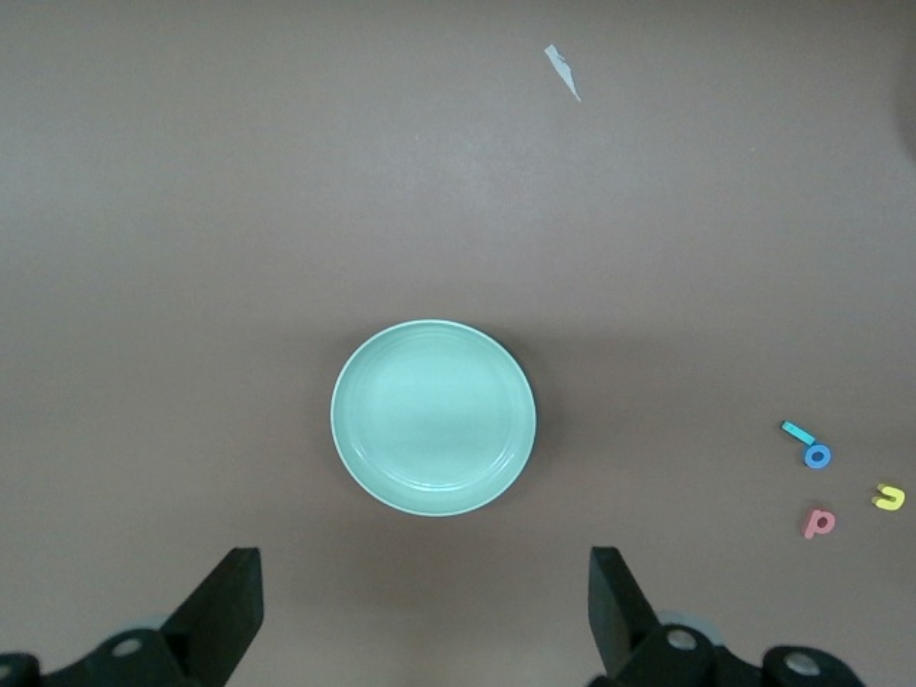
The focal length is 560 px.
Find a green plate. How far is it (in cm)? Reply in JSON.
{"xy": [434, 421], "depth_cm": 55.5}
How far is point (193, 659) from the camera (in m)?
0.114
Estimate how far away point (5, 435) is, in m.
0.588
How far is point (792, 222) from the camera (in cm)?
50.5
